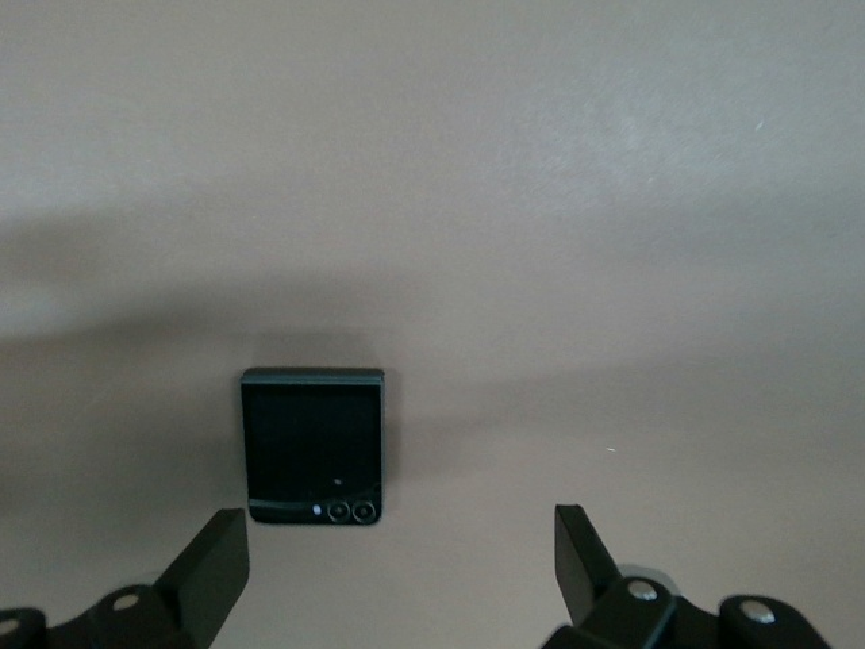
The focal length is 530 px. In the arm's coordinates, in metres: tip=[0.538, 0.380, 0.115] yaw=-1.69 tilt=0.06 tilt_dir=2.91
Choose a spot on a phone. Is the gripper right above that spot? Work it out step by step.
Phone: pixel (314, 422)
Spot straight below the gripper: (414, 400)
Gap right in the image ~ -0.051 m
Gap up in the image ~ -0.005 m
Image right, in the arm's axes = (cos(yaw), sin(yaw)) = (cos(-1.69), sin(-1.69)) = (-0.119, -0.993)
Image up, in the arm's axes = (-sin(yaw), cos(yaw)) = (0.993, -0.119)
Move = gap right * image right + gap up * image up = -0.051 * (-0.119, -0.993) + (-0.005) * (0.993, -0.119) = (0.001, 0.051) m
Goal = tip + move = (0.538, 0.380) + (0.001, 0.051) = (0.539, 0.431) m
Distance to move = sqrt(0.001**2 + 0.051**2) = 0.051 m
Lined up (within 0.02 m)? 0.051 >= 0.02, so no
